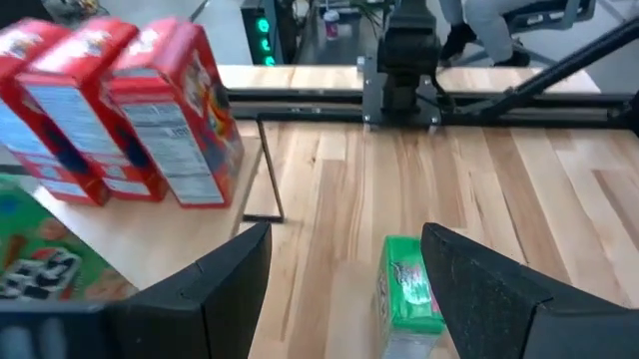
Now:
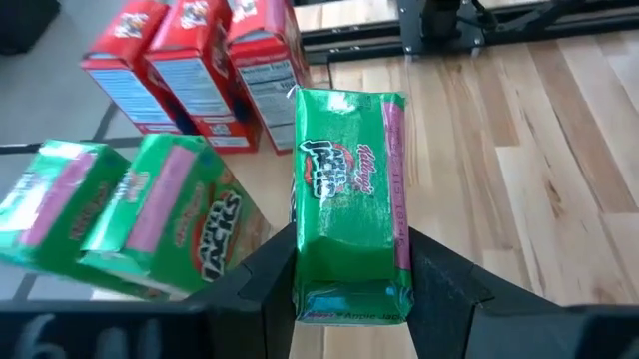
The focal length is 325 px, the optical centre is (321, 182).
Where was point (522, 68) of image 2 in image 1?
[476, 151]
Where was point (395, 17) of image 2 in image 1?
[361, 87]
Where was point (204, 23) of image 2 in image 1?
[98, 54]
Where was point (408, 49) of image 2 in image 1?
[367, 118]
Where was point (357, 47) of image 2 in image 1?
[319, 110]
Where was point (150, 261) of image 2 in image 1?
out of view
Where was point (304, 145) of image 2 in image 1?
moved
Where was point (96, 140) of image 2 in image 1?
hidden
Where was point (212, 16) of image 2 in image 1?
[112, 49]
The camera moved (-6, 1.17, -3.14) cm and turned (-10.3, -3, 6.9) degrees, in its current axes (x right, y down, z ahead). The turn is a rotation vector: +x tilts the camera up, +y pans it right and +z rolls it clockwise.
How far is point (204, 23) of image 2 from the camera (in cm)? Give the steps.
In image 1: (98, 54)
Lens distortion: small
With the camera's turn undone = (98, 54) rotated by (10.3, 3, -6.9) degrees = (87, 16)
Shift in x = 87 - 204 = -117 px
Pixels from centre = 87 - 321 = -234 px
Depth = (focal length * move right - pixels from centre * move ahead) / shift = (325 * (-6) - (-234) * (-3.14)) / (-117) = (-1950 - 734.76) / (-117) = -2684.76 / (-117) = 22.9 cm
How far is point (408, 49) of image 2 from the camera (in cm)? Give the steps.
In image 1: (367, 118)
Lens distortion: small
With the camera's turn undone = (367, 118) rotated by (10.3, 3, -6.9) degrees = (375, 47)
Shift in x = 375 - 408 = -33 px
Pixels from centre = 375 - 321 = 54 px
Depth = (focal length * move right - pixels from centre * move ahead) / shift = (325 * (-6) - 54 * (-3.14)) / (-33) = (-1950 - (-169.56)) / (-33) = -1780.44 / (-33) = 54.0 cm
